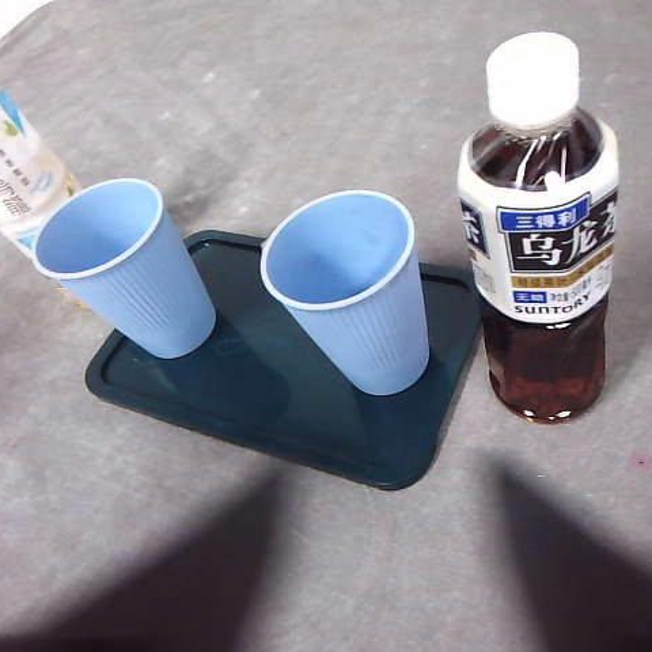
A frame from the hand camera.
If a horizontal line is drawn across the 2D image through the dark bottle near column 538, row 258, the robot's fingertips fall below it.
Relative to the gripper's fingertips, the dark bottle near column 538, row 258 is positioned 6.0 centimetres to the right, 0.9 centimetres up and 13.0 centimetres forward.
